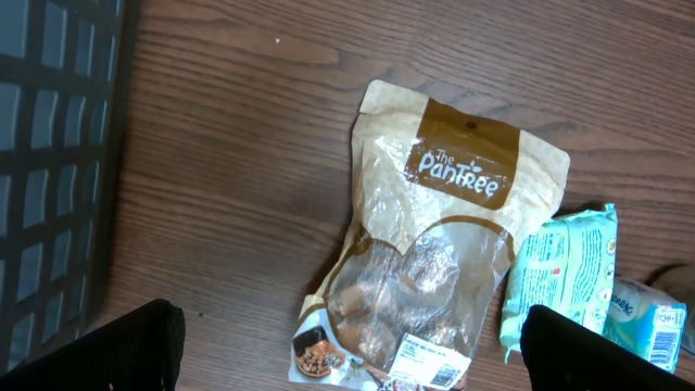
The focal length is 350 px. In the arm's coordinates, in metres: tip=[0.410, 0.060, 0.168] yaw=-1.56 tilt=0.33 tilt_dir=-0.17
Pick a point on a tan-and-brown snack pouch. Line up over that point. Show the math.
Tan-and-brown snack pouch: at (459, 178)
Spot straight below the gripper: (333, 210)
Gap right in the image ~ 0.082 m
Gap up in the image ~ 0.027 m
Image right, in the arm's axes = (cos(yaw), sin(yaw)) = (cos(-1.56), sin(-1.56)) = (0.011, -1.000)
Image up, in the arm's axes = (-sin(yaw), cos(yaw)) = (1.000, 0.011)
Move = gap right * image right + gap up * image up = 0.082 * (0.011, -1.000) + 0.027 * (1.000, 0.011) = (0.028, -0.082) m
Goal = tip + move = (0.410, 0.060) + (0.028, -0.082) = (0.438, -0.022) m
Distance to move = sqrt(0.028**2 + (-0.082)**2) = 0.087 m
Lined up before the move (within 0.02 m)? 0.087 >= 0.02, so no
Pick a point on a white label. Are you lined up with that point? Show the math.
White label: at (428, 365)
Spot straight below the gripper: (333, 210)
Gap right in the image ~ 0.066 m
Gap up in the image ~ -0.106 m
Image right, in the arm's axes = (cos(yaw), sin(yaw)) = (cos(-1.56), sin(-1.56)) = (0.011, -1.000)
Image up, in the arm's axes = (-sin(yaw), cos(yaw)) = (1.000, 0.011)
Move = gap right * image right + gap up * image up = 0.066 * (0.011, -1.000) + (-0.106) * (1.000, 0.011) = (-0.105, -0.067) m
Goal = tip + move = (0.410, 0.060) + (-0.105, -0.067) = (0.305, -0.007) m
Distance to move = sqrt((-0.105)**2 + (-0.067)**2) = 0.125 m
Lined up (within 0.02 m)? 0.125 >= 0.02, so no
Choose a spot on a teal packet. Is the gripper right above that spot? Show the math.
Teal packet: at (563, 266)
Spot straight below the gripper: (333, 210)
Gap right in the image ~ 0.166 m
Gap up in the image ~ -0.038 m
Image right, in the arm's axes = (cos(yaw), sin(yaw)) = (cos(-1.56), sin(-1.56)) = (0.011, -1.000)
Image up, in the arm's axes = (-sin(yaw), cos(yaw)) = (1.000, 0.011)
Move = gap right * image right + gap up * image up = 0.166 * (0.011, -1.000) + (-0.038) * (1.000, 0.011) = (-0.036, -0.166) m
Goal = tip + move = (0.410, 0.060) + (-0.036, -0.166) = (0.374, -0.106) m
Distance to move = sqrt((-0.036)**2 + (-0.166)**2) = 0.170 m
Lined up (within 0.02 m)? 0.170 >= 0.02, so no
